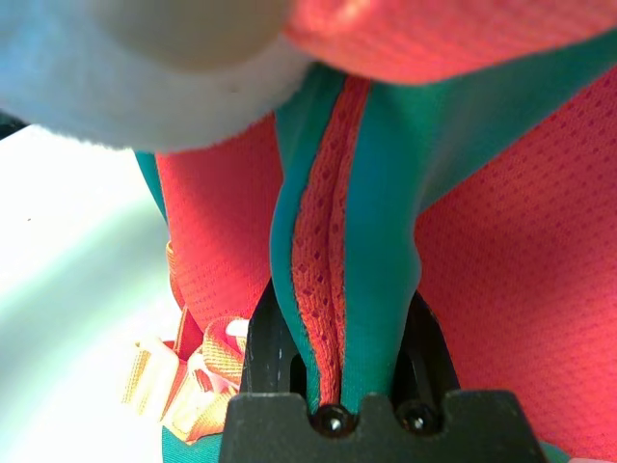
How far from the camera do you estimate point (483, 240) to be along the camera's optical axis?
0.307 ft

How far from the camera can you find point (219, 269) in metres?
0.119

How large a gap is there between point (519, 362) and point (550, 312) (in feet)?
0.056

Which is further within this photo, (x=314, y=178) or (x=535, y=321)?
(x=535, y=321)

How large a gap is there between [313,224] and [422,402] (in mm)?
37

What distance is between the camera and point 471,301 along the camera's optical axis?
0.100 m

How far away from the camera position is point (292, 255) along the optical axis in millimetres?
66

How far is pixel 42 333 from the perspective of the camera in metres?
0.275

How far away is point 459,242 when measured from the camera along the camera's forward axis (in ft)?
0.310

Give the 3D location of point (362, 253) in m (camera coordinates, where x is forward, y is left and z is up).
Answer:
(0.065, -0.010, -0.004)

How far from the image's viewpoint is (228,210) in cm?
11.5

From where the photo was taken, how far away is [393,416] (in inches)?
2.38

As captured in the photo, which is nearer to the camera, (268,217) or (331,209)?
(331,209)

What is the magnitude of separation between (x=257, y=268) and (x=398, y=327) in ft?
0.166

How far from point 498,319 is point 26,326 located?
322 mm

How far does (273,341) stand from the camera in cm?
7.9

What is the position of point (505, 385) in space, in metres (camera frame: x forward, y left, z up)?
(0.105, -0.057, -0.043)

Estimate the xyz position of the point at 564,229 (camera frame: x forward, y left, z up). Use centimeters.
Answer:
(8.7, -6.1, 0.1)

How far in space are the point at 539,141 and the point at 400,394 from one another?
6.1cm

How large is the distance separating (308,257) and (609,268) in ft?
0.238
